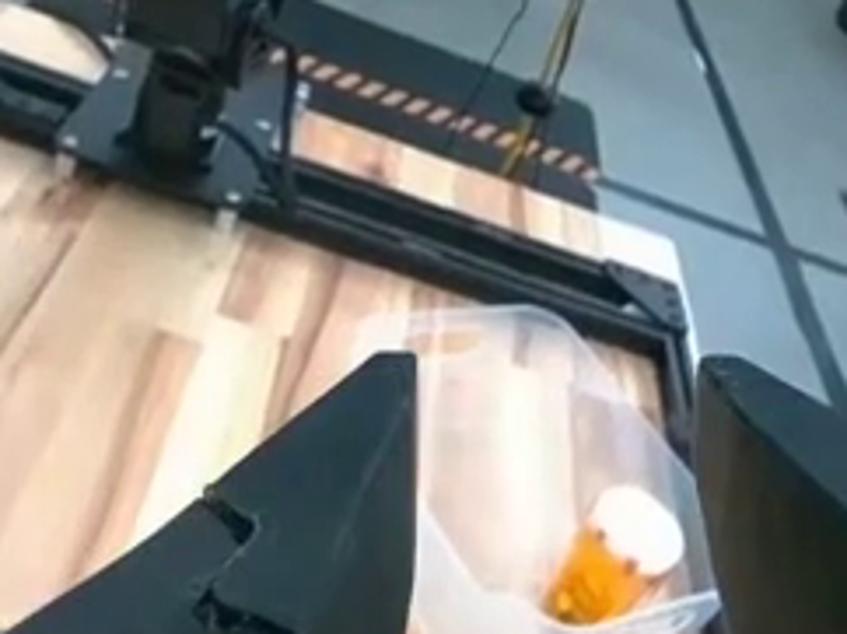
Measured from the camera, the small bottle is 52.4 centimetres away.
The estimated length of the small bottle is 6.6 centimetres.
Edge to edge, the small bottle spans 4.0 centimetres.
